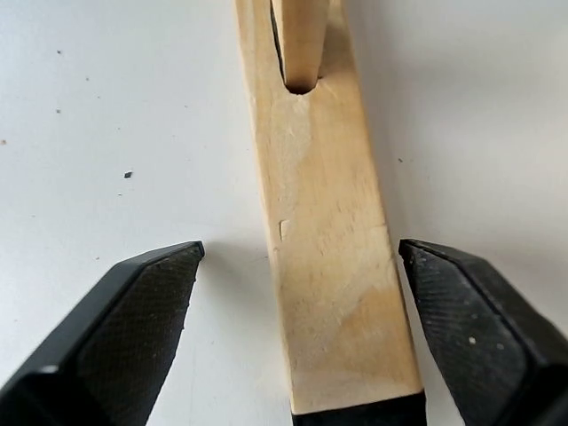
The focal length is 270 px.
The depth at point column 354, row 403 is 76 millimetres.
Point column 142, row 318 lies at roughly 66 millimetres from the camera.
By my estimate, point column 136, row 271 is 66 millimetres from the camera.
From where the picture was taken, point column 327, row 81 is about 88 millimetres away.
The distance separating point column 327, row 81 and point column 49, row 296 is roughly 125 millimetres.
From where the picture was taken, point column 207, row 271 is about 102 millimetres away.
The image puts point column 141, row 178 at a depth of 106 millimetres.
Point column 49, row 296 sits 98 millimetres from the camera.
